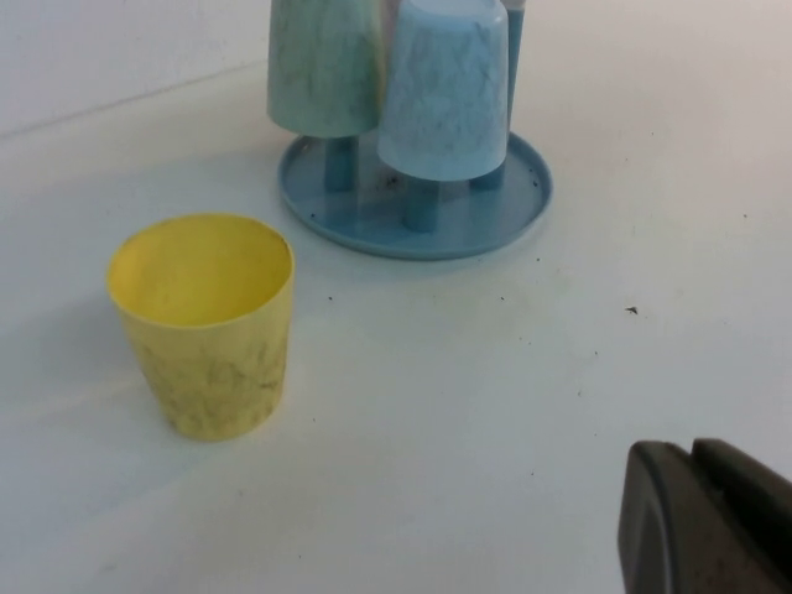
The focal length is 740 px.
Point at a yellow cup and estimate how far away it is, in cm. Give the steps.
Position in the image: (199, 285)
Edge pixels: (200, 214), (200, 438)
Apparent size = 438 - 214 = 224 px
Real size ≈ 10.0 cm
Depth = focal length · real size / apparent size = 740 · 10.0 / 224 = 33.0 cm
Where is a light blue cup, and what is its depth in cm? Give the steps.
Position in the image: (443, 129)
Edge pixels: (386, 90), (506, 90)
Apparent size = 506 - 386 = 120 px
Real size ≈ 6.5 cm
Depth = focal length · real size / apparent size = 740 · 6.5 / 120 = 40.1 cm
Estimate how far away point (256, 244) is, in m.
0.33
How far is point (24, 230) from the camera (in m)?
0.45
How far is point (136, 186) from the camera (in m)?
0.49
